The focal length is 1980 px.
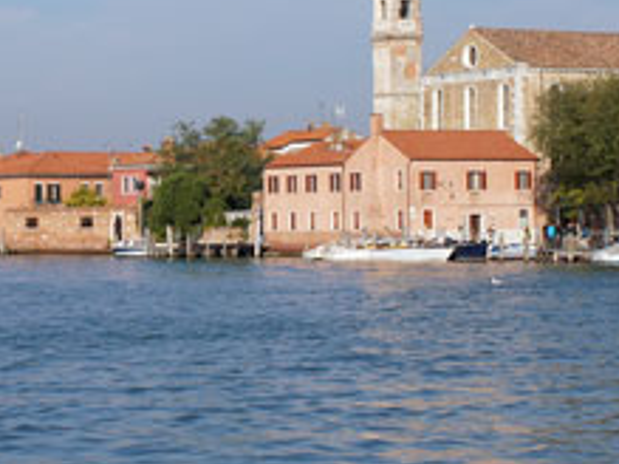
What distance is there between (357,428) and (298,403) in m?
3.01

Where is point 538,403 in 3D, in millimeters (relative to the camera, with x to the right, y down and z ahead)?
(2965, 2220, 26066)

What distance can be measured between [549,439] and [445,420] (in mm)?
2234

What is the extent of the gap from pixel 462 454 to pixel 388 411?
4.18m

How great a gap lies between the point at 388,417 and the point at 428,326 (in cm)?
1886

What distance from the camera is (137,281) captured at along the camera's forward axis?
7462 cm

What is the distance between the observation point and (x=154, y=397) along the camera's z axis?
26883 mm

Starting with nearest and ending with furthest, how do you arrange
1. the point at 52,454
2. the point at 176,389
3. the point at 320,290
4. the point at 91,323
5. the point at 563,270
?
1. the point at 52,454
2. the point at 176,389
3. the point at 91,323
4. the point at 320,290
5. the point at 563,270

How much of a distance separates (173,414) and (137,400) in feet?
6.35

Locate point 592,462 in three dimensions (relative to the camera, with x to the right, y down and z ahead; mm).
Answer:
(2828, 2311, 20196)

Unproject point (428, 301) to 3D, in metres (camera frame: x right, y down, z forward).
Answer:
(3.26, 1.91, 55.03)

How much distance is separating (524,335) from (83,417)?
55.0ft

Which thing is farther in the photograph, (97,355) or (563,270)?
(563,270)

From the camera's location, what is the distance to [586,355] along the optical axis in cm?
3404

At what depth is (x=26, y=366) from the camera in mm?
32074

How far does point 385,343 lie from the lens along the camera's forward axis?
3759 cm

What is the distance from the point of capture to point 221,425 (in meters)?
23.4

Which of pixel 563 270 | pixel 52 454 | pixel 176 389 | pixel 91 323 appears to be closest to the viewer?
pixel 52 454

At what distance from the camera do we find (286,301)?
5556 centimetres

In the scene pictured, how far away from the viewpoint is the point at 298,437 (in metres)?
22.2

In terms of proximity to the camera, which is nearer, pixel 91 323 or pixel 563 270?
pixel 91 323

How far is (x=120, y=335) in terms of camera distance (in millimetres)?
40370

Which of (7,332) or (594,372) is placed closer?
(594,372)
